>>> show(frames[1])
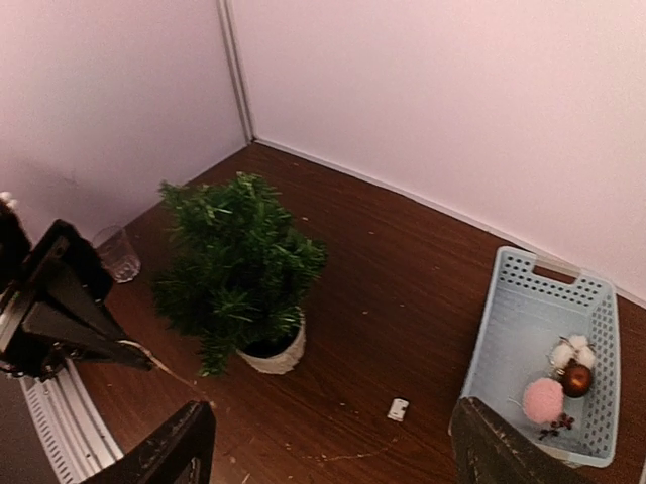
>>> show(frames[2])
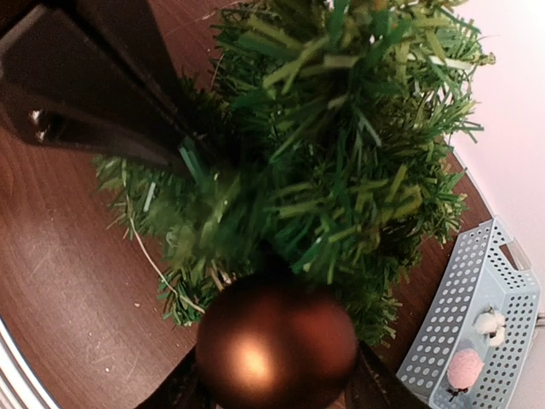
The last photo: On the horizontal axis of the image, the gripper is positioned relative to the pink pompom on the left.
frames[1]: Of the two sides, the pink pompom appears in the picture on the right.
